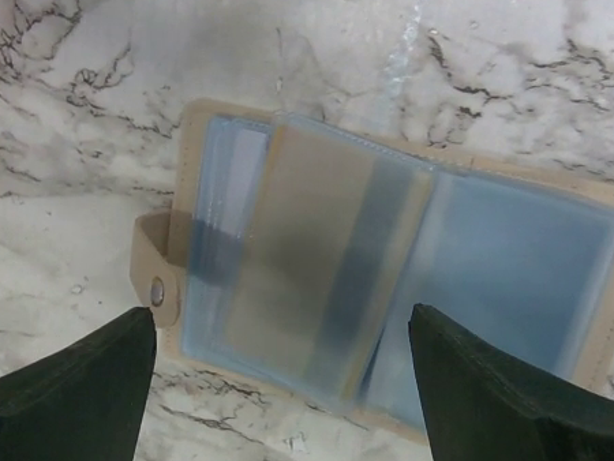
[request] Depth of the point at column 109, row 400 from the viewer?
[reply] ~11.2 cm
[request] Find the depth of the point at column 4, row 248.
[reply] ~23.5 cm
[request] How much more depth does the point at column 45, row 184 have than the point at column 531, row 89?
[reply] ~5.7 cm
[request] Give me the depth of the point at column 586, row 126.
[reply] ~16.1 cm
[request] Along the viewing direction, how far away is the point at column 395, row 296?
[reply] ~17.8 cm
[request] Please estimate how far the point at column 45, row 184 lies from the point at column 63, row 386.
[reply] ~15.3 cm
